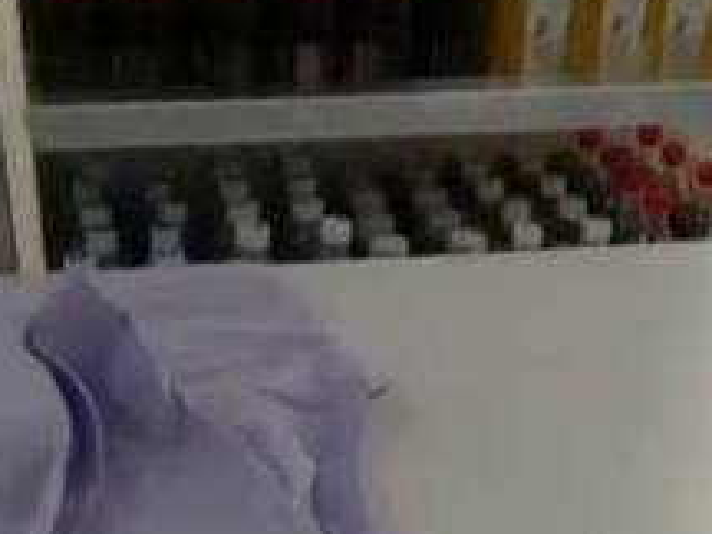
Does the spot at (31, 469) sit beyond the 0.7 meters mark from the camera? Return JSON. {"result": false}
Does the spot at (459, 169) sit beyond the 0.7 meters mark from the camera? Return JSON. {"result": true}
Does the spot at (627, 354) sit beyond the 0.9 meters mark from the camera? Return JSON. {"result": false}
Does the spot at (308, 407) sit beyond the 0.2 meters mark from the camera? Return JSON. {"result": true}
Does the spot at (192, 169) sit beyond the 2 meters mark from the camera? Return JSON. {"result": false}
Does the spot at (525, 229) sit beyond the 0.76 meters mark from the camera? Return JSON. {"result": true}
